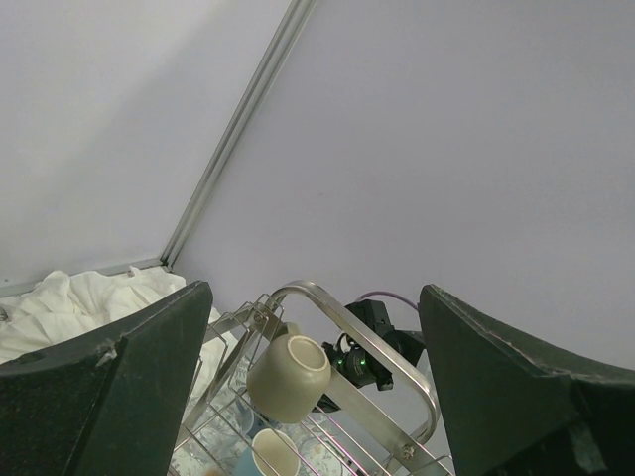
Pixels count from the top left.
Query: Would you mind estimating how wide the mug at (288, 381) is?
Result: 6.0 centimetres
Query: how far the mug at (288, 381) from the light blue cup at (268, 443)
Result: 36.1 centimetres
